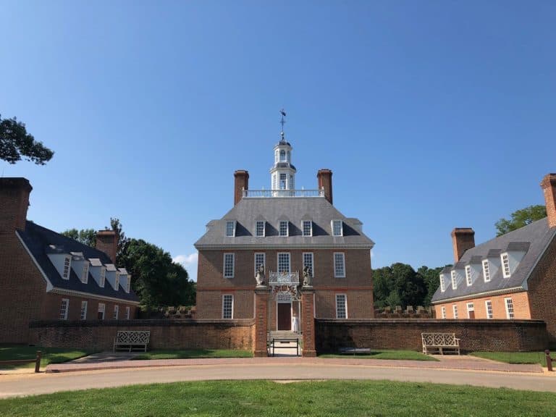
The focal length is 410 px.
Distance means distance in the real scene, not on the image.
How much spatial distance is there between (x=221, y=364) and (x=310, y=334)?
441cm

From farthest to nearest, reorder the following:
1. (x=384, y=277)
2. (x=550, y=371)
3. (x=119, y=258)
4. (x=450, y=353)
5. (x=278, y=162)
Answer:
(x=384, y=277)
(x=119, y=258)
(x=278, y=162)
(x=450, y=353)
(x=550, y=371)

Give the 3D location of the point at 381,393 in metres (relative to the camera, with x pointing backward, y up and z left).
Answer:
(-9.47, -4.28, -2.39)

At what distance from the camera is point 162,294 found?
5347 centimetres

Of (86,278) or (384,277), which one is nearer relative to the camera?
(86,278)

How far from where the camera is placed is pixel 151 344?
20.5 metres

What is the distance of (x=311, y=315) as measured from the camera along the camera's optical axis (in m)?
18.5

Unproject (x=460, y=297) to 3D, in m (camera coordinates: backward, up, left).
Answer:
(-33.88, -7.40, -15.13)

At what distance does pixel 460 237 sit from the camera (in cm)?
4084

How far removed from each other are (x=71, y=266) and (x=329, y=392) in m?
25.5

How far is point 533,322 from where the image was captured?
21547 millimetres

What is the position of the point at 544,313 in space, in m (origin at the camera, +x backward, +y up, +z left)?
(-23.64, -6.04, -15.37)

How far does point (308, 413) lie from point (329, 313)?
24892 mm

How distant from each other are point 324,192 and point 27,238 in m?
24.4

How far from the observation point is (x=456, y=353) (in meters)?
19.9

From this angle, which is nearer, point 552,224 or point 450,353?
point 450,353

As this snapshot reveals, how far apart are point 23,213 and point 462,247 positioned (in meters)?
37.5

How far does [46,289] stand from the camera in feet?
78.3

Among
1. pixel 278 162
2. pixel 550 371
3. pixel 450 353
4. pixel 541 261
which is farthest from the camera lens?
pixel 278 162

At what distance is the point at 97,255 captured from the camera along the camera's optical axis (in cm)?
3747

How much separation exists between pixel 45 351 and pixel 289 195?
2482 cm

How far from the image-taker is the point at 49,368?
48.7 feet

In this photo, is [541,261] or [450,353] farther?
[541,261]
